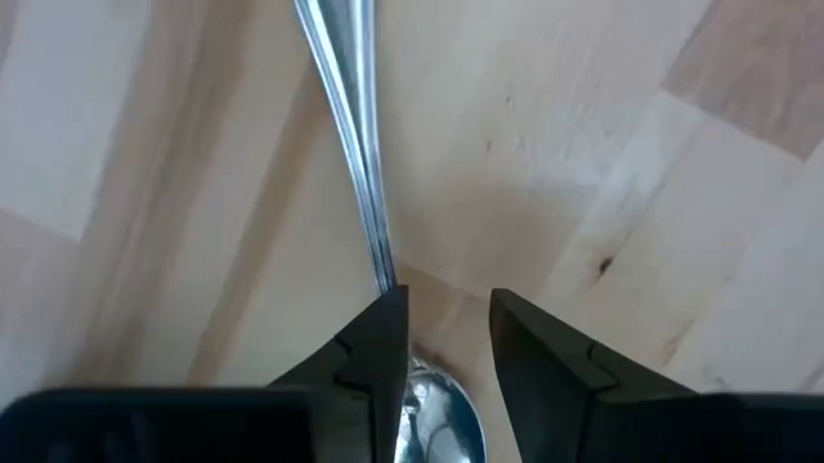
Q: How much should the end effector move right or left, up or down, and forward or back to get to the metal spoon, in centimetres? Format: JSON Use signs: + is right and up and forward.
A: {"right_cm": -0.2, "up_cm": -4.7, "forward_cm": 0.3}
